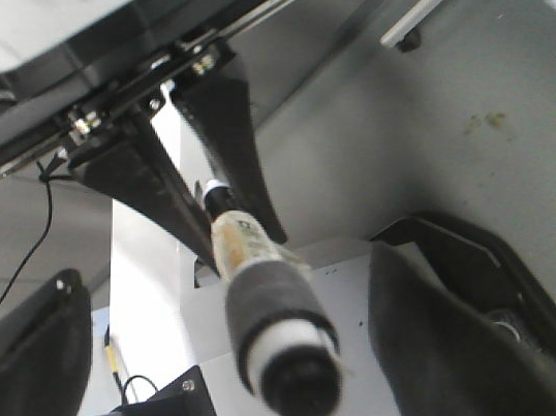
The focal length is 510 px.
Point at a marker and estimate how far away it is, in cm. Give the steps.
Position in the image: (277, 319)
Opposite edges: (226, 313), (315, 294)
Apparent size = sqrt((315 - 226)**2 + (313 - 294)**2) = 91 px
True size ~ 2.0 cm
Depth = focal length * true size / apparent size = 510 * 2.0 / 91 = 11.2 cm
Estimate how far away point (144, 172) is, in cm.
16.1
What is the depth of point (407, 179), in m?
1.025
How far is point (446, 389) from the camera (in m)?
0.081
